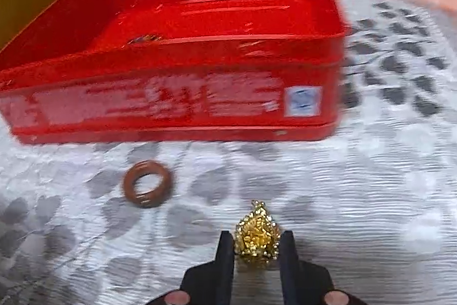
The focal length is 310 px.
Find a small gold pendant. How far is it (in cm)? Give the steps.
Location: (256, 237)
Edge pixels: (235, 231), (279, 236)
Apparent span = √((279 - 235)² + (236 - 231)²) = 44 px
True span ≈ 1.9 cm
Distance = focal length × true span / apparent span = 310 × 1.9 / 44 = 13.4 cm
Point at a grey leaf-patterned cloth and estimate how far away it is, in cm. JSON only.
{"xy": [427, 207], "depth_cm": 14.6}
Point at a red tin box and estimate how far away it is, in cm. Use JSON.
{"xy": [209, 44], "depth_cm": 13.2}
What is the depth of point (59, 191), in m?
0.167
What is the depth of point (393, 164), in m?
0.165
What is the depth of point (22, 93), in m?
0.154
